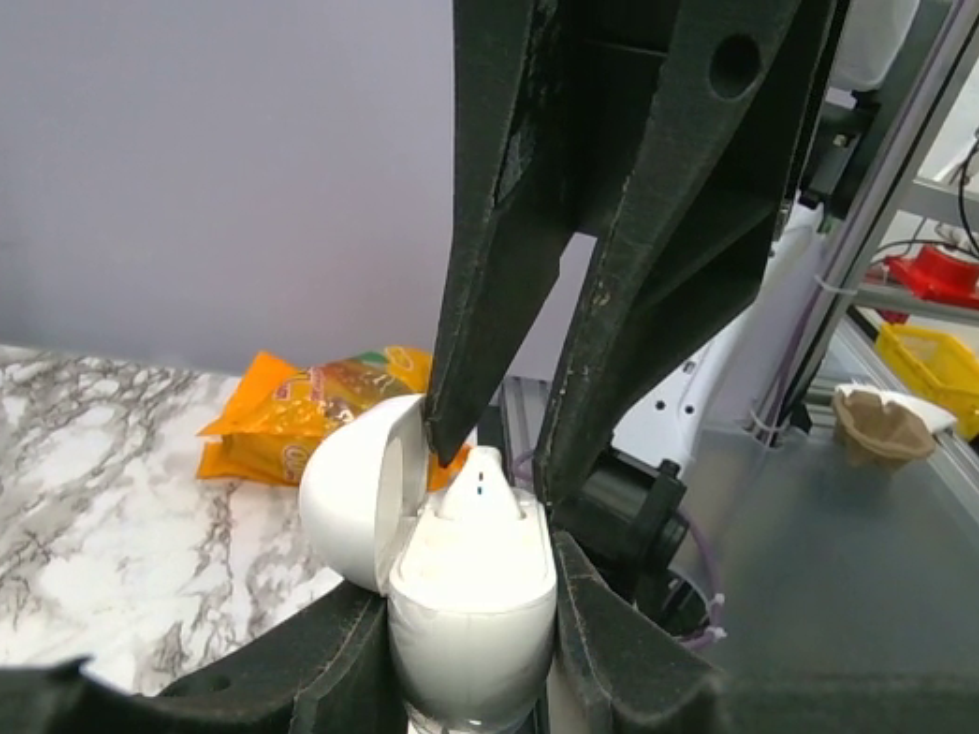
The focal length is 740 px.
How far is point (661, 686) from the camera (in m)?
0.075
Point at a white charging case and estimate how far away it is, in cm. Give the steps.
Location: (459, 557)
Endpoints: (360, 418), (534, 699)
Apparent span = √((534 - 360)² + (699 - 418)²) = 331 px
Real span ≈ 4.8 cm
Distance = focal length × real span / apparent span = 740 × 4.8 / 331 = 10.7 cm
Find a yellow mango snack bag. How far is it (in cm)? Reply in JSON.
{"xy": [285, 407], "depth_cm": 57.6}
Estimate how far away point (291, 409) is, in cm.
57.6
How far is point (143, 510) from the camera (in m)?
0.552
